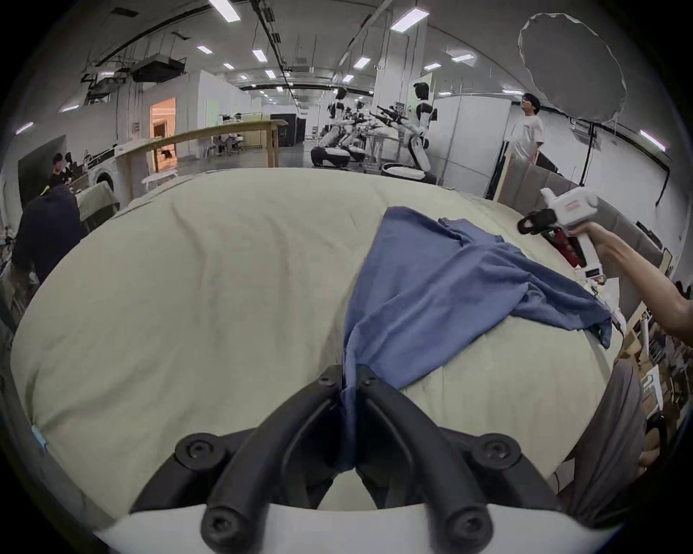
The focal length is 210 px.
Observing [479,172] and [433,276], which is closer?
[433,276]

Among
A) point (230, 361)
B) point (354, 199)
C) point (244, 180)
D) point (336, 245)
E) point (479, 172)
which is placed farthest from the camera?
point (479, 172)

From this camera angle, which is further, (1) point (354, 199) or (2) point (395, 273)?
(1) point (354, 199)

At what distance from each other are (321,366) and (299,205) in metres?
0.38

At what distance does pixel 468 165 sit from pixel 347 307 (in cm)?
334.2

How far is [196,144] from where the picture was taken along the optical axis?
4.20 m

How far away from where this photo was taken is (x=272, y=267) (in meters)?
0.26

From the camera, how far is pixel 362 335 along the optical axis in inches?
6.44

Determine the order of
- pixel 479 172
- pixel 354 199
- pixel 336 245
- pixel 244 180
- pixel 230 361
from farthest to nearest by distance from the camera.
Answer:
pixel 479 172 → pixel 244 180 → pixel 354 199 → pixel 336 245 → pixel 230 361

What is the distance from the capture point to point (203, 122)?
401.9 centimetres

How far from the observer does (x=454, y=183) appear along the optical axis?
280.2 cm

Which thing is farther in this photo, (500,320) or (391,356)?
(500,320)

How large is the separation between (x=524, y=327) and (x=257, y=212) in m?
0.52

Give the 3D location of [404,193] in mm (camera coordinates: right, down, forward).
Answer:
(209, -304, 684)

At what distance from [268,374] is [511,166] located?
5.154ft

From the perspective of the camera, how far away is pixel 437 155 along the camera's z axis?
304.1 cm

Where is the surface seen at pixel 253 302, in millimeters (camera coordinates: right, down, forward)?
(-100, 27, 204)

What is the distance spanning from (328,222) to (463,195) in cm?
95.0

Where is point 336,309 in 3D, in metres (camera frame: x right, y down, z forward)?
(-0.011, 0.033, 0.212)

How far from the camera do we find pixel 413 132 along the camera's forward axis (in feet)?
6.29

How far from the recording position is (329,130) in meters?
3.05

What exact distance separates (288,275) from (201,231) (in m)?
0.23

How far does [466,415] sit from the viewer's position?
5.10 inches
